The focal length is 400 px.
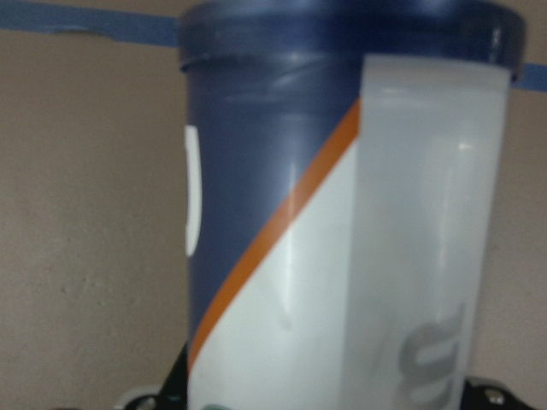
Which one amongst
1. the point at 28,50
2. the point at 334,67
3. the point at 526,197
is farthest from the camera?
the point at 526,197

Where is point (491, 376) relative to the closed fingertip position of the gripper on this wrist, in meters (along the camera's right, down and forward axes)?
(0.087, 0.020, 0.020)

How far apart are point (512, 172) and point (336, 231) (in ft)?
0.374

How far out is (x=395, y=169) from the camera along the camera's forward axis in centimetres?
8.9

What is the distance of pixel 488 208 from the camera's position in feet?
0.513

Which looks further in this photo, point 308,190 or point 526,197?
point 526,197

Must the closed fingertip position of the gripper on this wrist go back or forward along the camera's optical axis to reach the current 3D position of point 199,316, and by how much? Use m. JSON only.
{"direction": "back", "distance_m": 0.056}

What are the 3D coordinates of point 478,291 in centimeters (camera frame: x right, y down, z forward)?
(8.6, 3.6, 16.7)

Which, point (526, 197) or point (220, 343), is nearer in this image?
point (220, 343)

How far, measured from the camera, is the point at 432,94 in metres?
0.091

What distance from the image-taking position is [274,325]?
91 mm

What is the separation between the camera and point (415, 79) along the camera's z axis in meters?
0.087

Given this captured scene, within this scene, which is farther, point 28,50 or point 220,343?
point 28,50

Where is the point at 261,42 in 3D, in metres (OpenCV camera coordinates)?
(-0.003, -0.034, 0.082)

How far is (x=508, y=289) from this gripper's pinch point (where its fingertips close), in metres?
0.093

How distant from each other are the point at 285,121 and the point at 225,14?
2.7 centimetres

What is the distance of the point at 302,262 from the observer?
0.088 metres

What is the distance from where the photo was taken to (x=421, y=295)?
104mm

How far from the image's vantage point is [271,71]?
8.3cm

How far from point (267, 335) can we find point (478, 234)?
0.313ft

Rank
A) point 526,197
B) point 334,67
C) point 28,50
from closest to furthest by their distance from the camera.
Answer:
point 334,67
point 28,50
point 526,197

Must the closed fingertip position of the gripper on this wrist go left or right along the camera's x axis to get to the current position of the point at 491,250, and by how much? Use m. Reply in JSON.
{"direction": "right", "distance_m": 0.080}

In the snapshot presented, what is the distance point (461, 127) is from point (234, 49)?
6.2 centimetres

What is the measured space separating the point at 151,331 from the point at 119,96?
0.095 m

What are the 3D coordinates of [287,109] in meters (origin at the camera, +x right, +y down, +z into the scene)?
(0.003, -0.020, 0.083)

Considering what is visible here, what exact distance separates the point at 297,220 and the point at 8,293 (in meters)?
0.136

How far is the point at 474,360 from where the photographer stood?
178 millimetres
